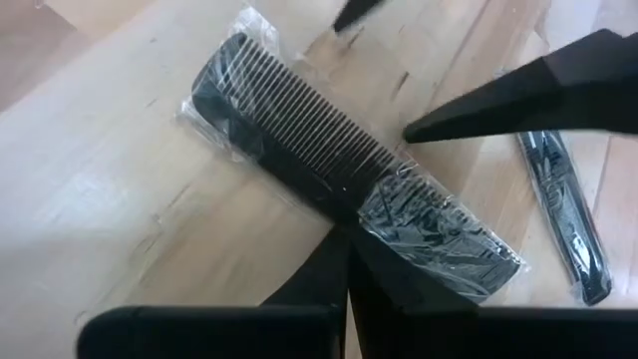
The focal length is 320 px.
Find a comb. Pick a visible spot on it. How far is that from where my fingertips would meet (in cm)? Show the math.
Where the fingertips would meet: pixel (351, 239), depth ≈ 11.0 cm
Comb: pixel (366, 187), depth ≈ 10.4 cm
Forward = object depth - fingertip depth = 10.4 - 11.0 = -0.6 cm
Right of the fingertips ≈ 0.4 cm
Down from the fingertips ≈ -1.7 cm
Distance = √(forward² + right² + down²) = √((-0.6)² + 0.4² + (-1.7)²) = 1.8 cm
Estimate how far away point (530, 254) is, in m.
0.144
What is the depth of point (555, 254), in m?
0.151
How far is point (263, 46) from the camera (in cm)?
10.0
